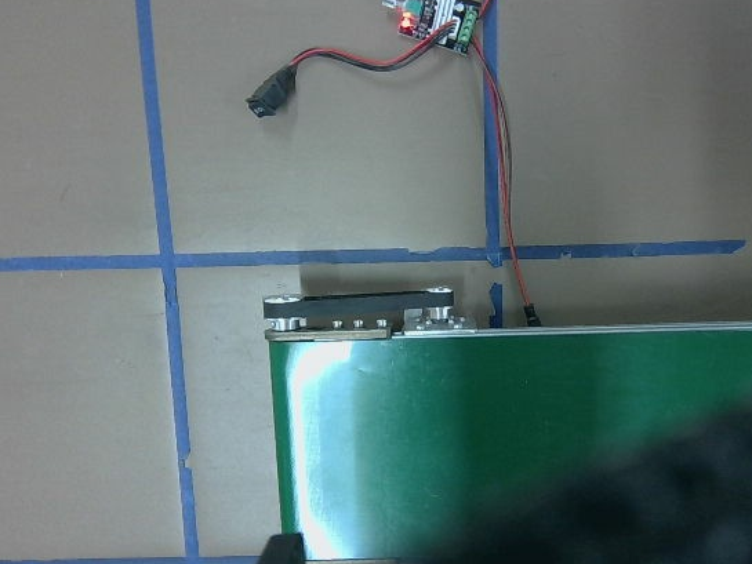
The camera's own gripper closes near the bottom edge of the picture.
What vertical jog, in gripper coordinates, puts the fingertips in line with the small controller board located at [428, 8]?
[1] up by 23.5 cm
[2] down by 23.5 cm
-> 1
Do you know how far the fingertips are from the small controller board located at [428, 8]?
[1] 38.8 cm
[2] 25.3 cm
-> 1
